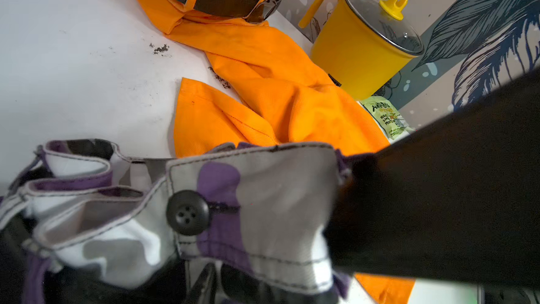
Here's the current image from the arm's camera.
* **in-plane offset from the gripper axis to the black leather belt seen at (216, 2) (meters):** left 0.052 / up 0.137
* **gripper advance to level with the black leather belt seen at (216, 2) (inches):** 11.5
